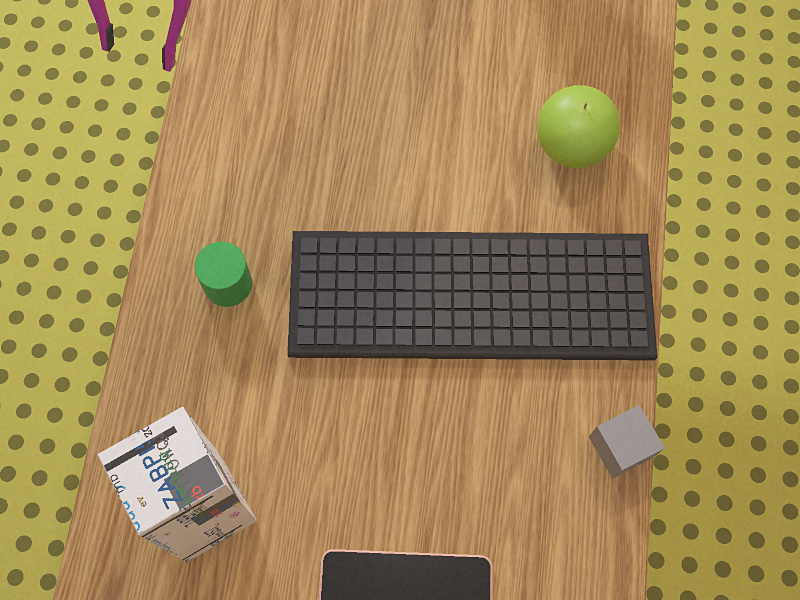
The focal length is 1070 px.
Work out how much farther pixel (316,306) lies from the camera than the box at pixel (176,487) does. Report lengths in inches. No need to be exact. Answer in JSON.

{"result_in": 10}

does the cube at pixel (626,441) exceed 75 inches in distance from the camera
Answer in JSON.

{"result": false}

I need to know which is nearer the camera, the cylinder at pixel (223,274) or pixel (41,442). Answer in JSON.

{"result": "cylinder at pixel (223,274)"}

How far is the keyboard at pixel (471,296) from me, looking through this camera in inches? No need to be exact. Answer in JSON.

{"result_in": 41}

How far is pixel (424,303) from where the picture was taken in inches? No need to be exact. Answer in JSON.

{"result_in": 41}

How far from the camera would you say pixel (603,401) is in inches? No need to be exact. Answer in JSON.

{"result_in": 41}

